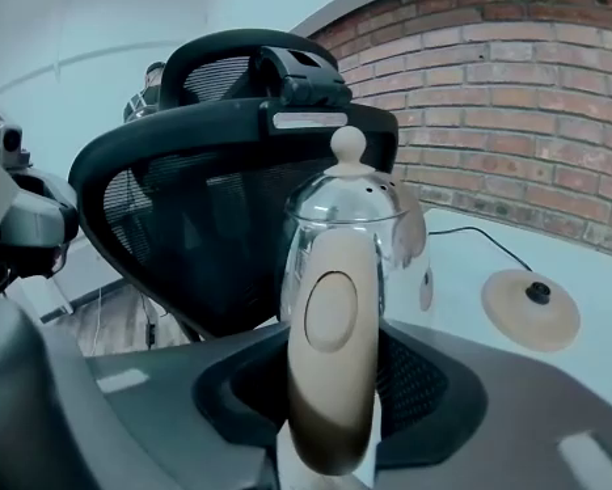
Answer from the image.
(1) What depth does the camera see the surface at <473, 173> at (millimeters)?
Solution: 388 millimeters
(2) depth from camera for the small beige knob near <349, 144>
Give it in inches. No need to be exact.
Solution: 5 inches
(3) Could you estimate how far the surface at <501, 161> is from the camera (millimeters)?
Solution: 317 millimeters
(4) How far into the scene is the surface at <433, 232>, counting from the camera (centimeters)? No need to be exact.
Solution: 40 centimeters
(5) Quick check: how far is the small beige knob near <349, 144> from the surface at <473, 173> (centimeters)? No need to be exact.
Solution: 51 centimeters
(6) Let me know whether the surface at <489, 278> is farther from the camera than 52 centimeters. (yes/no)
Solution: no
